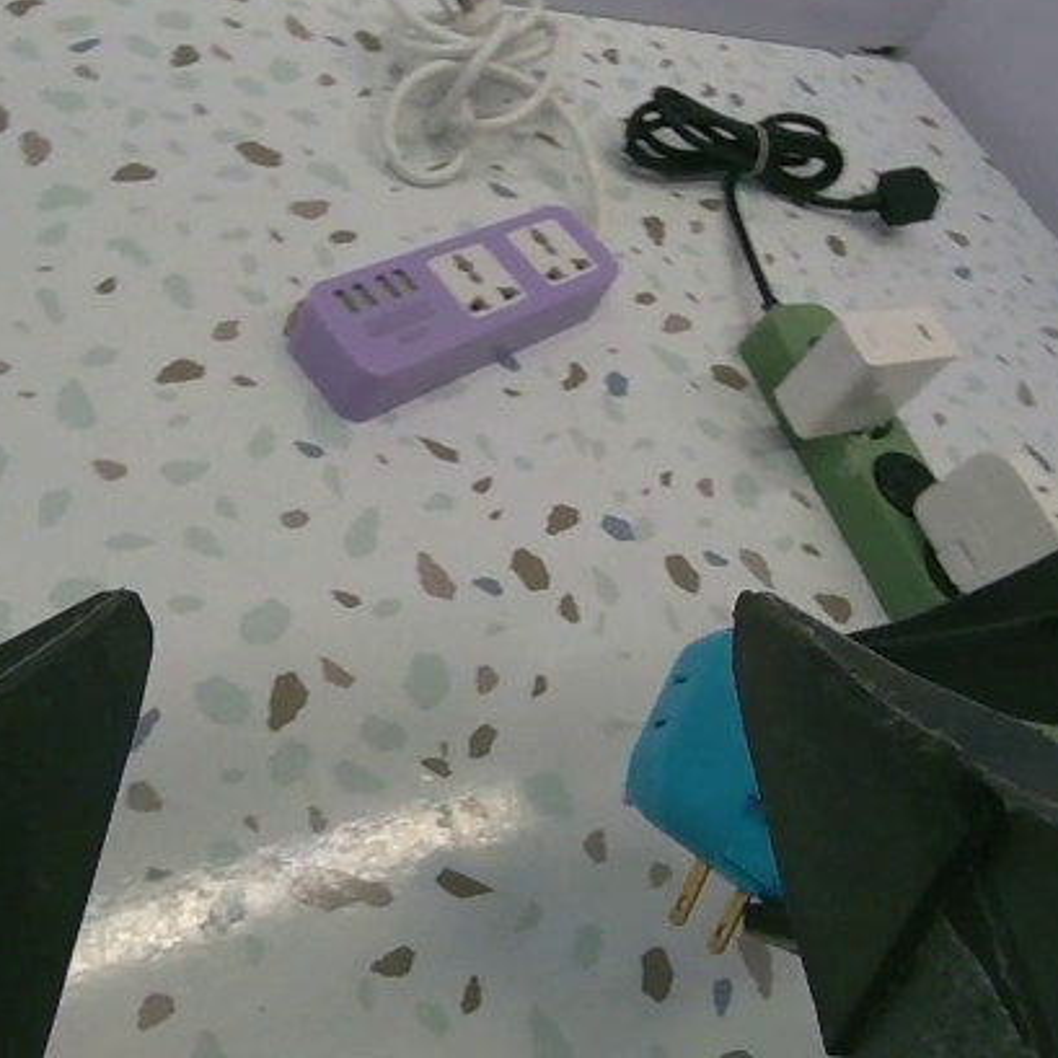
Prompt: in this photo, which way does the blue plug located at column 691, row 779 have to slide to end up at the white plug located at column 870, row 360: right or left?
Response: right

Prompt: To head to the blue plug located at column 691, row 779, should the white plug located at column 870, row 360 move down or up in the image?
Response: down

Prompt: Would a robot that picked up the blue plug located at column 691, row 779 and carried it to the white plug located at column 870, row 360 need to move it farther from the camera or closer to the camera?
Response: farther

